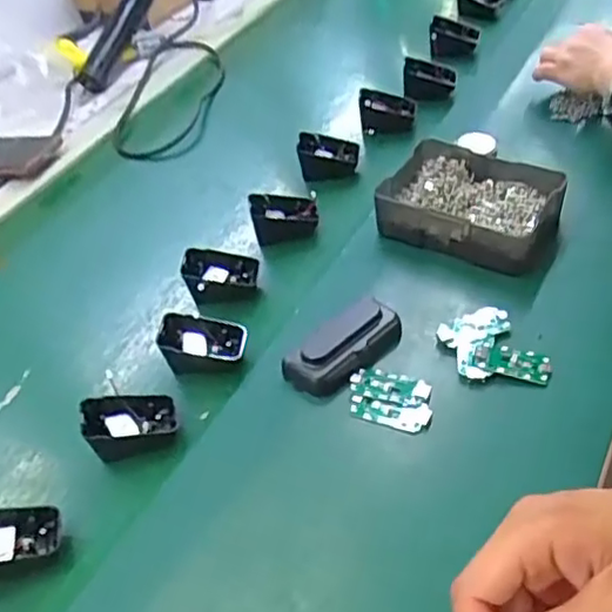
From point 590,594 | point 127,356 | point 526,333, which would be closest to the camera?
point 590,594

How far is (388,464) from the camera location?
0.500m

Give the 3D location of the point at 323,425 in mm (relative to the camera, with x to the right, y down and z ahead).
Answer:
(15, 96, 530)

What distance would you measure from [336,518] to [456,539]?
0.288ft

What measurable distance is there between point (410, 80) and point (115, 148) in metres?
0.379

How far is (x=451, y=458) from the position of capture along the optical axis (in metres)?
0.504

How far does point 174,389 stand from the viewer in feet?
2.006

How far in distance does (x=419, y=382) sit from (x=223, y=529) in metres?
0.192

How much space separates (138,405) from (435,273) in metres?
0.299

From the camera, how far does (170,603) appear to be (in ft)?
1.448

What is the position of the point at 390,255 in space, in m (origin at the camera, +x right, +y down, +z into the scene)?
(0.085, -0.046, 0.683)

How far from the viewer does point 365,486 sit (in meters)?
0.487

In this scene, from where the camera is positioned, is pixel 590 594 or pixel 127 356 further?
pixel 127 356

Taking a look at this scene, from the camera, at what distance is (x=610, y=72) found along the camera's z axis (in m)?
0.767

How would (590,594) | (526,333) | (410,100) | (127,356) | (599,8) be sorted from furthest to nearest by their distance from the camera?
(599,8)
(410,100)
(127,356)
(526,333)
(590,594)

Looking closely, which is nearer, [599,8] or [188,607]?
[188,607]

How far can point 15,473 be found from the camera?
0.554 metres

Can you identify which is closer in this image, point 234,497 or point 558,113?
point 234,497

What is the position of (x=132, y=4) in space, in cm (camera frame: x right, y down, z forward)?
(-24.6, -43.0, 115.2)

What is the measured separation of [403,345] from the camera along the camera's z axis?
0.582 m

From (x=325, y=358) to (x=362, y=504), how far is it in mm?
129

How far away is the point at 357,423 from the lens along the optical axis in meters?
0.530

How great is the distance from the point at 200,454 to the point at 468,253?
0.310 m
